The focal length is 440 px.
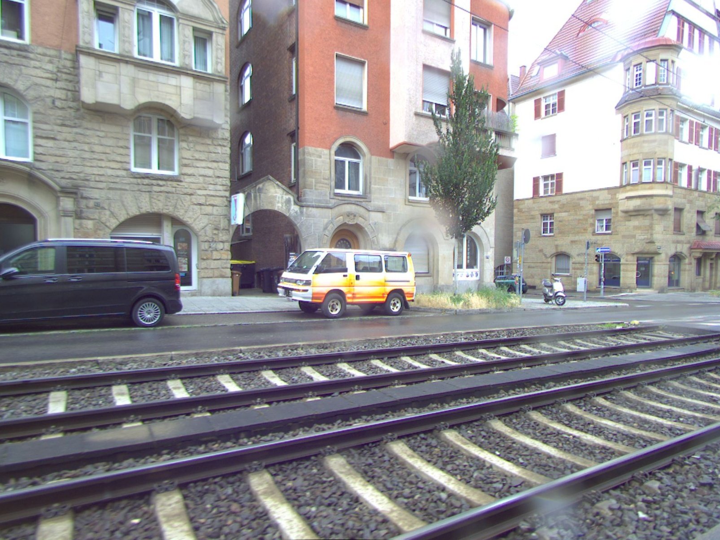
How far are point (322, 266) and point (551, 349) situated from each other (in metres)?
6.18

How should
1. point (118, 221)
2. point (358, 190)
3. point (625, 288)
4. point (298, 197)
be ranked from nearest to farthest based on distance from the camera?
point (118, 221)
point (298, 197)
point (358, 190)
point (625, 288)

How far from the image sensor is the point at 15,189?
39.9ft

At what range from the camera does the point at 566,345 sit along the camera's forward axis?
385 inches

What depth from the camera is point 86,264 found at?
362 inches

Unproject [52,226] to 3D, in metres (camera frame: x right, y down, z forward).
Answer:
(-9.07, -1.24, 12.68)

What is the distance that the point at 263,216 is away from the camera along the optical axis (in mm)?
20628

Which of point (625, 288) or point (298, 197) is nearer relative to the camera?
point (298, 197)

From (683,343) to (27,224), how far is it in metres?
17.1

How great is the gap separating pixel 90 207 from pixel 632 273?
35.0 meters

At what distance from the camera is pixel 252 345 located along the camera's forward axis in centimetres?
730

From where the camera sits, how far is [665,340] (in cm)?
1028

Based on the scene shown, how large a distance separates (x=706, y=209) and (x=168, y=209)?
1615 inches

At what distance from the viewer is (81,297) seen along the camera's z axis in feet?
30.1

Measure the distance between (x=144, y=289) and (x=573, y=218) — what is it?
1380 inches

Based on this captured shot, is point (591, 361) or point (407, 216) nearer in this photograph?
point (591, 361)

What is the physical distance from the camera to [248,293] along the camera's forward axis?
53.3 feet

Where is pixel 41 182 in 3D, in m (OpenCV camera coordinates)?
(-9.26, -2.45, 12.48)

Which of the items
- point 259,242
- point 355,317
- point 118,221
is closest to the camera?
point 355,317

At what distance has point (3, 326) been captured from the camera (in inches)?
349

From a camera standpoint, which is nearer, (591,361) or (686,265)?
(591,361)

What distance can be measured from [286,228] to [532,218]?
28112 millimetres

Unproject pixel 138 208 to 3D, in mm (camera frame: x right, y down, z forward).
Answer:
(-7125, -1894, 13958)
